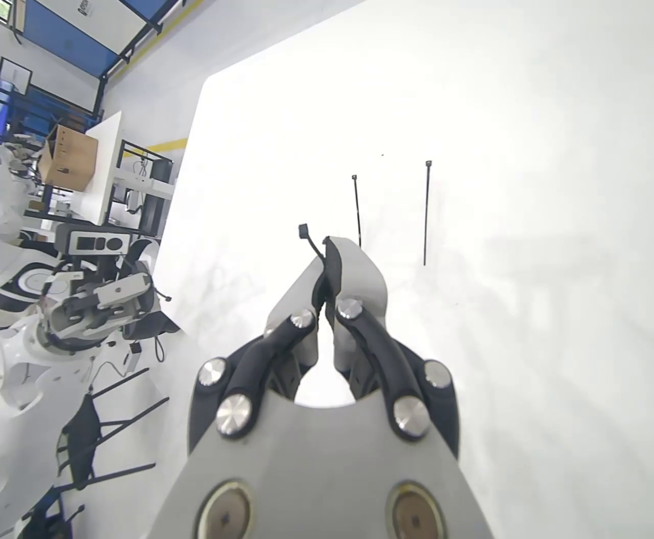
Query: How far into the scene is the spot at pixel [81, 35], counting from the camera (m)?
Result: 2.692 m
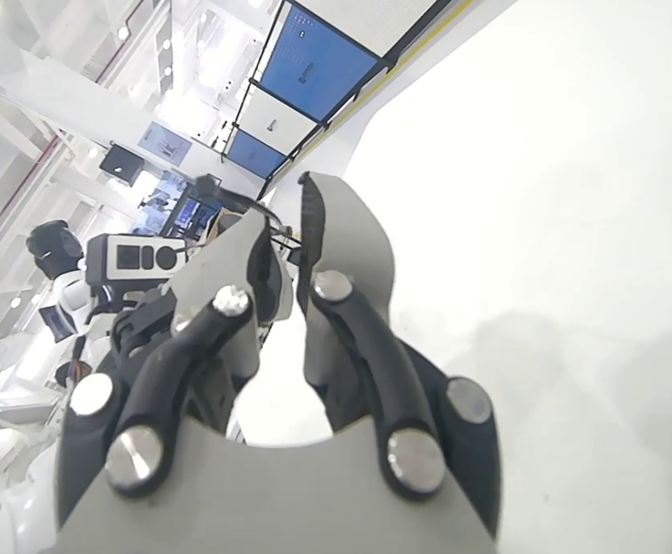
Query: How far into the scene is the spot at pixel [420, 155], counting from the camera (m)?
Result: 0.427 m
